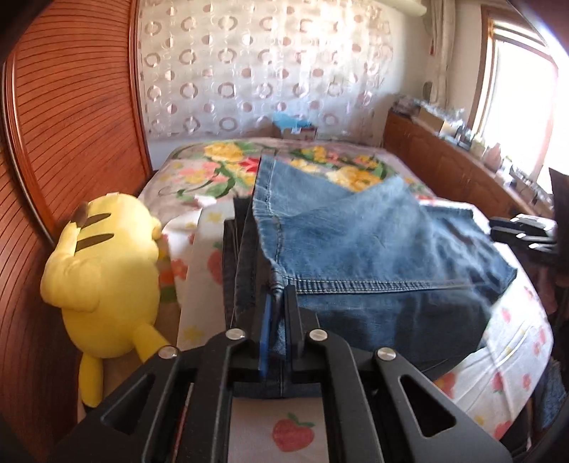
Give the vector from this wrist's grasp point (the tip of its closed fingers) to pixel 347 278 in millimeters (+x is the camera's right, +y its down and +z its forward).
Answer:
(51, -7, 23)

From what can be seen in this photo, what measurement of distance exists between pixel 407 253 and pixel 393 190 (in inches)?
4.73

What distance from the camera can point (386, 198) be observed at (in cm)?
25.7

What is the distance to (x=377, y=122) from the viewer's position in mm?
1823

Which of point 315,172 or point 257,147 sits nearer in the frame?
point 315,172

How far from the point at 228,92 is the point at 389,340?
6.327ft

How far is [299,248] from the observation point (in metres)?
0.156

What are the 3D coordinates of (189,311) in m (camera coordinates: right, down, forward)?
(-0.091, 0.073, 0.203)

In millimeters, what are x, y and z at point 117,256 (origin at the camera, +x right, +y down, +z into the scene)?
(-309, 31, 338)

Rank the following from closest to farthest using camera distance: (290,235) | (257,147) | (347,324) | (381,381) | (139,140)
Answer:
(381,381) → (347,324) → (290,235) → (139,140) → (257,147)

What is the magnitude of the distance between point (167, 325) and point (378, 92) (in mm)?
2316

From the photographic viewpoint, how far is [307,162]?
1088mm

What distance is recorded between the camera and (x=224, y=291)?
223mm

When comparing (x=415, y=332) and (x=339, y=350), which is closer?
(x=339, y=350)

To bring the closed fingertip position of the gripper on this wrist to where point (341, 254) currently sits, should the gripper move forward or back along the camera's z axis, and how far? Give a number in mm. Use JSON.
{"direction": "forward", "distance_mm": 37}

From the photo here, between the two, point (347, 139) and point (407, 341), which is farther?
point (347, 139)

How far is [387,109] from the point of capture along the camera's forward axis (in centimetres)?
173.7

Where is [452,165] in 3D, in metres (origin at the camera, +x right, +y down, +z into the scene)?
(1.313, -0.564, 1.207)

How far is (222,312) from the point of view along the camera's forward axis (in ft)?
0.677

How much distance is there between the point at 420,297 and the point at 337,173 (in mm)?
973

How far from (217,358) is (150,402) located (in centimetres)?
2.8

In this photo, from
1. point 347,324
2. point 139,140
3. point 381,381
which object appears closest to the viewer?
point 381,381

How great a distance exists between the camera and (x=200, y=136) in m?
1.704

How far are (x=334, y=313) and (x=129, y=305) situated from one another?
0.332m

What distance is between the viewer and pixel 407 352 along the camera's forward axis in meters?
0.146

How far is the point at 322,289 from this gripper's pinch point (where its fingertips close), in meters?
0.030

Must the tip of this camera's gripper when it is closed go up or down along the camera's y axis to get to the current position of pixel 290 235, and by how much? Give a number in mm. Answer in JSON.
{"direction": "up", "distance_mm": 38}
